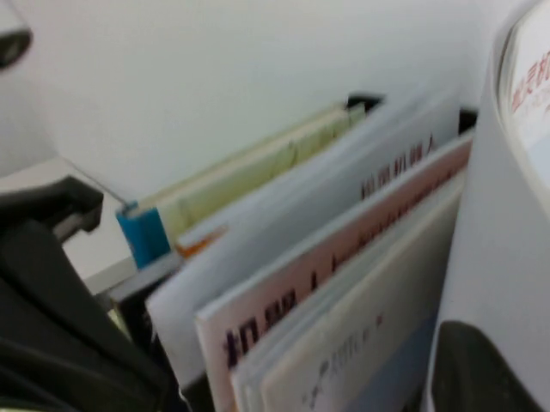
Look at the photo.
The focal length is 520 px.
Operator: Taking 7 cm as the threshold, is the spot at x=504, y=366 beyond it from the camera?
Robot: yes
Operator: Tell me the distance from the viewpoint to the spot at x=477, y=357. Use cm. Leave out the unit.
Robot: 9.4
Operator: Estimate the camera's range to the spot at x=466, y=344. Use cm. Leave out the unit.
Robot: 9.9
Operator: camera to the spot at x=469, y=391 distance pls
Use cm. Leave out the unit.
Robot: 8.6
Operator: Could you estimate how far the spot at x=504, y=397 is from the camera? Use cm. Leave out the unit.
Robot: 8.2
